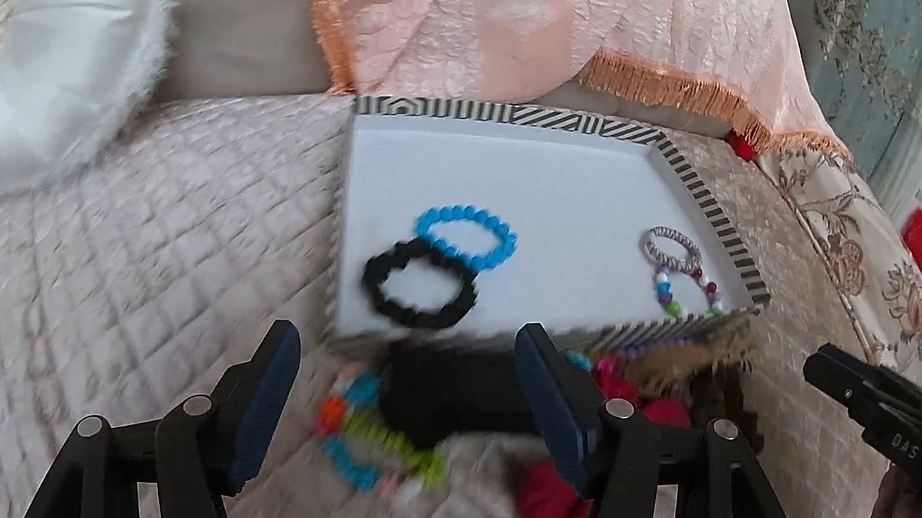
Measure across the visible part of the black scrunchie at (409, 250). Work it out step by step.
Actual size ≈ 6.5 cm
Edge pixels: (370, 258), (466, 312)
Apparent size = sqrt((466 - 370)^2 + (312 - 258)^2) = 110 px
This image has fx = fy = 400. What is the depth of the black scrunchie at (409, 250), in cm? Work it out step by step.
Distance from the camera = focal length * actual size / apparent size = 400 * 6.5 / 110 = 23.6 cm
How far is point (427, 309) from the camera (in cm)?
22.8
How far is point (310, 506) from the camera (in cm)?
14.9
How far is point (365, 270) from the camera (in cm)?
23.1
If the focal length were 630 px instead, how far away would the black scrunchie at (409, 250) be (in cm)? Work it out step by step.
Distance from the camera = focal length * actual size / apparent size = 630 * 6.5 / 110 = 37.2 cm
